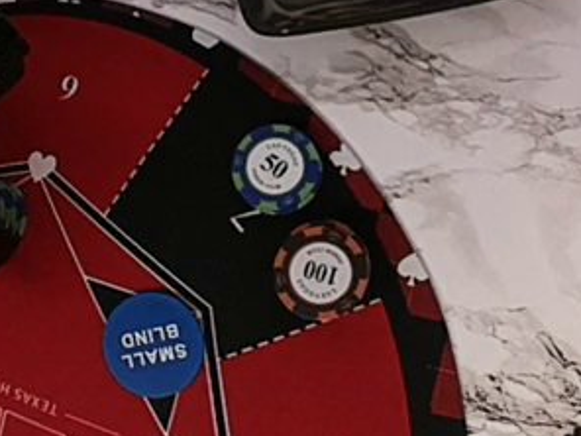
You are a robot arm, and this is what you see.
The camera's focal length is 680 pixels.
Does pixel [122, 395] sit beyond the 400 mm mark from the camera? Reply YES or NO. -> NO
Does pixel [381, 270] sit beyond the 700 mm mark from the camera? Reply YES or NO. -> NO
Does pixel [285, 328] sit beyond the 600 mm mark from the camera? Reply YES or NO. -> NO
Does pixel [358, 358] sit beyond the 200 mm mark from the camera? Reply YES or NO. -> YES
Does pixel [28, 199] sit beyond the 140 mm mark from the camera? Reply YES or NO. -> YES
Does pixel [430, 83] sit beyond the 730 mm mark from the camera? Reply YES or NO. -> NO
